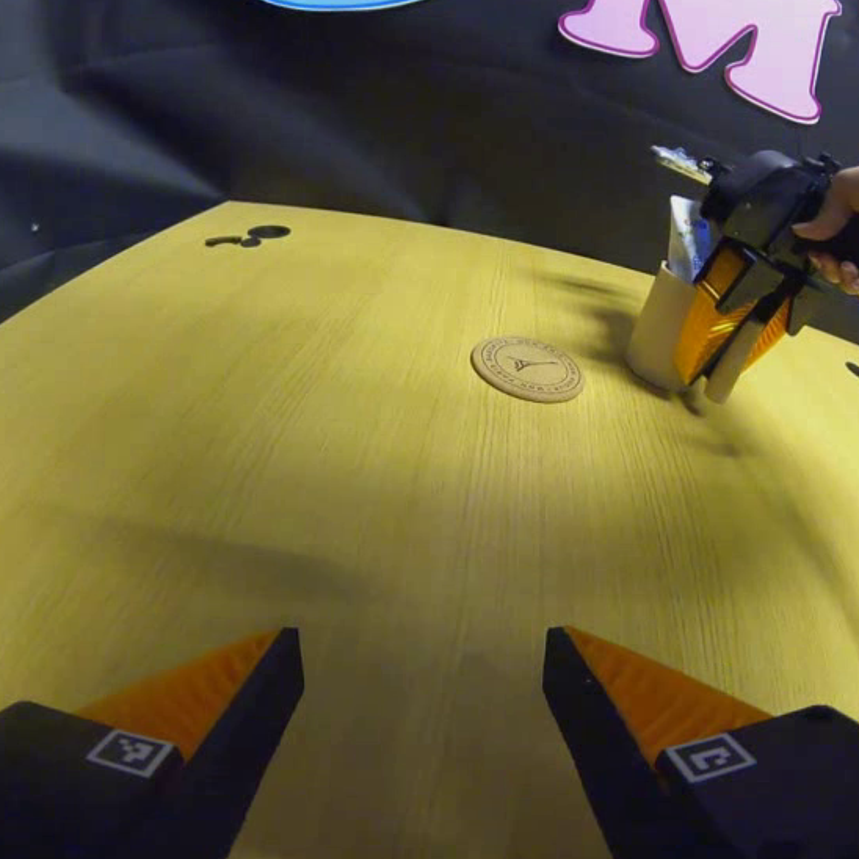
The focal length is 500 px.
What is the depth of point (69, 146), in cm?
45.9
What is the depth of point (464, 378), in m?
0.36
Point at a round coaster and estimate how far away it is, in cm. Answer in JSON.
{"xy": [518, 364], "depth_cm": 38.2}
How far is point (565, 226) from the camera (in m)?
0.61
